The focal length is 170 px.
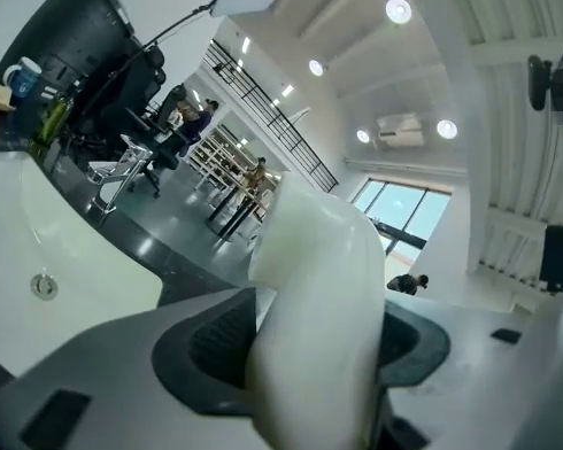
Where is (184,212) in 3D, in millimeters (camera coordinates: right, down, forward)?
(-1331, -139, 2254)

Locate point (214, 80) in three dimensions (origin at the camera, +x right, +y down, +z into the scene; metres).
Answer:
(-2.257, -4.403, 4.218)

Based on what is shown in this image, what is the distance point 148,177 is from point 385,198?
6150mm

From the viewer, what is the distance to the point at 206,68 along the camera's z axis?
155.54 inches

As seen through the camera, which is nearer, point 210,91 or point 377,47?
point 377,47

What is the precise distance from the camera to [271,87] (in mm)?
4987

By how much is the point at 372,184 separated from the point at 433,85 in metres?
3.938

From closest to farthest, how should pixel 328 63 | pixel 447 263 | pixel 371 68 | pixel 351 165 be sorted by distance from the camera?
pixel 447 263 → pixel 371 68 → pixel 328 63 → pixel 351 165

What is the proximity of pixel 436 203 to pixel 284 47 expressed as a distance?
7.096m

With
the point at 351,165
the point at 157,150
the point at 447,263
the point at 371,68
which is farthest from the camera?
the point at 351,165

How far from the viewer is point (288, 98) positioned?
526.7 centimetres

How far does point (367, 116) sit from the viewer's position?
509.9cm

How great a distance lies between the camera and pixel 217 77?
13.754 ft

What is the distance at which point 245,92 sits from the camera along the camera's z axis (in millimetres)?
4928

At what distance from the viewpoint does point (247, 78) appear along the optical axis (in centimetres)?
471.2

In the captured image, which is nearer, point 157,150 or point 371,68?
point 157,150

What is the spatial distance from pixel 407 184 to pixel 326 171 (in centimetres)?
313.2

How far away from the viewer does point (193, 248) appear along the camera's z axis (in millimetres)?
1759

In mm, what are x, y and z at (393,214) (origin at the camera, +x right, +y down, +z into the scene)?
(3422, -265, 4661)

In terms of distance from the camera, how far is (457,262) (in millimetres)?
2425

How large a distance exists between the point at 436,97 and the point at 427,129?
3.603ft

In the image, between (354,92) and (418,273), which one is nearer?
(418,273)

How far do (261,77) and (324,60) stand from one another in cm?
234.2
